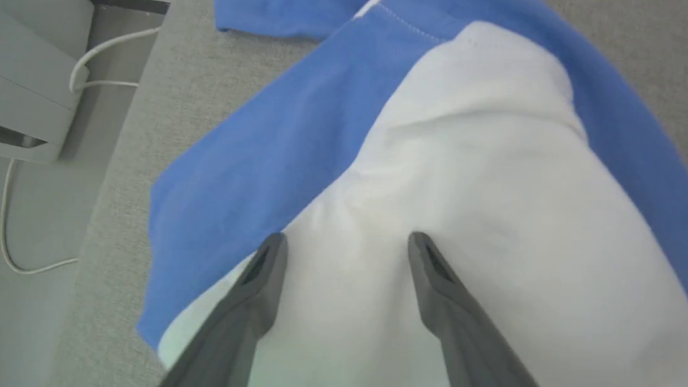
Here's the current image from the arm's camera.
### does the camera sit more than 40 cm from the surface at (322, 16)
No

### does the camera sit more than 10 cm from the surface at (381, 1)
Yes

### does the camera sit more than 7.5 cm from the surface at (685, 64)
Yes

### does the camera sit more than 30 cm from the surface at (145, 257)
No

### does the camera sit more than 40 cm from the surface at (647, 12)
No

### does the camera sit more than 8.5 cm from the surface at (176, 97)
Yes

### does the surface at (659, 53) exceed 30 cm in distance from the camera
No

### Kindly provide the distance between the surface at (685, 64) and the surface at (647, 12). A rough figure will do.
Around 4 cm

